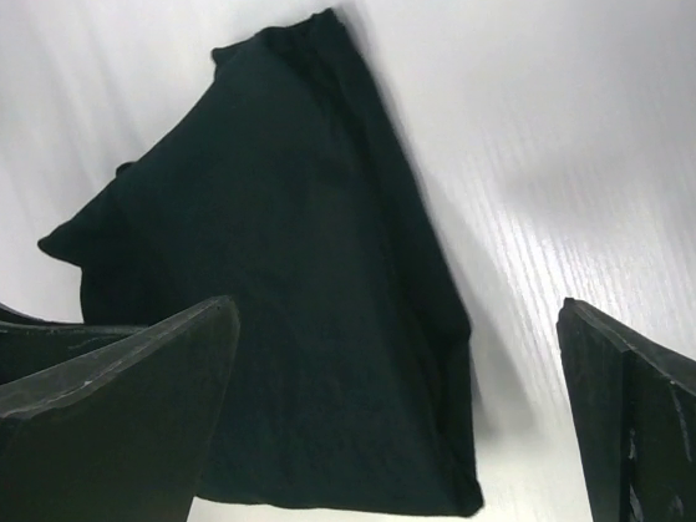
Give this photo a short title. Dark fabric below a gripper
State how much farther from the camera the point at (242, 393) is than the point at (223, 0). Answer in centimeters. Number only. 5.0
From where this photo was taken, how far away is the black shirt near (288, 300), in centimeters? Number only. 28.2
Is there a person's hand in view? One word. No
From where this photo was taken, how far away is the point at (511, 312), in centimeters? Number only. 21.5
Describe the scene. A piece of dark fabric, seemingly folded, lies on a pale surface with faint grain lines. Two dark gripper fingers reach in from the left and right edges, the left one overlapping the fabric in view.
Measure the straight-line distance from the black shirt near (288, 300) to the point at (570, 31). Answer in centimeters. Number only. 18.2
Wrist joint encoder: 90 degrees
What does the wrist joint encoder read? The wrist joint encoder reads 90 degrees.
